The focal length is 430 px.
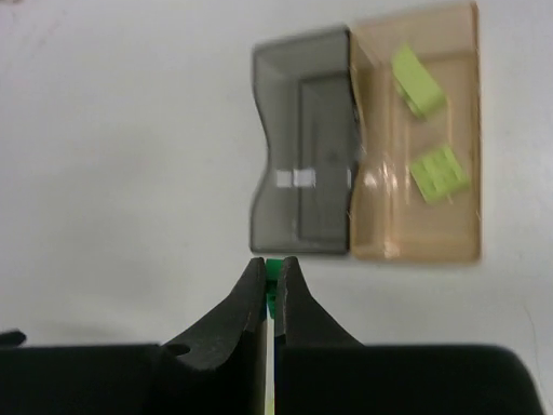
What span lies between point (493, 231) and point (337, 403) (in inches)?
12.02

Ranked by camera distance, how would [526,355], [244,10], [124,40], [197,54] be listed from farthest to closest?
1. [124,40]
2. [197,54]
3. [244,10]
4. [526,355]

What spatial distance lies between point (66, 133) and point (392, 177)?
416mm

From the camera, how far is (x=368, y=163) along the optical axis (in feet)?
1.091

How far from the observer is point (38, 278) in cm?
55.6

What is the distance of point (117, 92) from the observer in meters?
0.498

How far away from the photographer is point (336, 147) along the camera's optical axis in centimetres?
35.9

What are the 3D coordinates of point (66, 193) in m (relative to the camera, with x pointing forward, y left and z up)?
(0.535, 0.260, 0.017)

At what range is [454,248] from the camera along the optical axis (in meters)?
0.309

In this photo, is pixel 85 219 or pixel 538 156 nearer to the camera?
pixel 538 156

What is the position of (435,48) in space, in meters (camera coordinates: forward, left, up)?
(0.310, -0.117, 0.117)

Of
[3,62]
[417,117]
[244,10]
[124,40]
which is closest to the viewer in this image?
[417,117]

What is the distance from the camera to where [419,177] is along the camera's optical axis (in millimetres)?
303

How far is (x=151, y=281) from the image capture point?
1.499 ft

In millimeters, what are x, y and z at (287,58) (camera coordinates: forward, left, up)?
(341, -9, 118)

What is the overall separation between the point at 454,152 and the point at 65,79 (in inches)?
18.87

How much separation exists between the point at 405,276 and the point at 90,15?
0.483 meters

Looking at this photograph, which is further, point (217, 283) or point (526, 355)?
point (217, 283)

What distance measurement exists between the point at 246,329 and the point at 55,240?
0.531 meters

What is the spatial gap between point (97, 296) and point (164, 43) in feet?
0.967

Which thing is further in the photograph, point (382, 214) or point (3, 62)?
point (3, 62)

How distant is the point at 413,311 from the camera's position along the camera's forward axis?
322 millimetres

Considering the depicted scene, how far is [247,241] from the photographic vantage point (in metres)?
0.399
